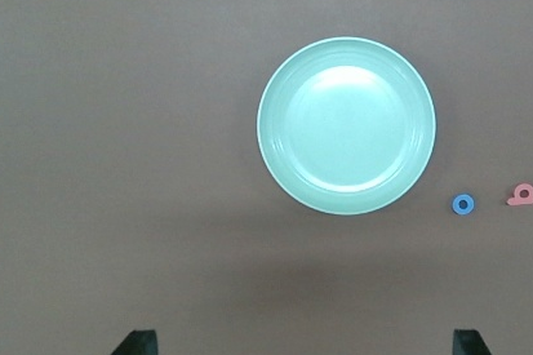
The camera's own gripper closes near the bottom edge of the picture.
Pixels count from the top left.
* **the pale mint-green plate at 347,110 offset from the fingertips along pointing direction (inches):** 16.4
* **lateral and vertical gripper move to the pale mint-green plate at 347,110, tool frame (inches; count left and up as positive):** (-0.8, 2.9)
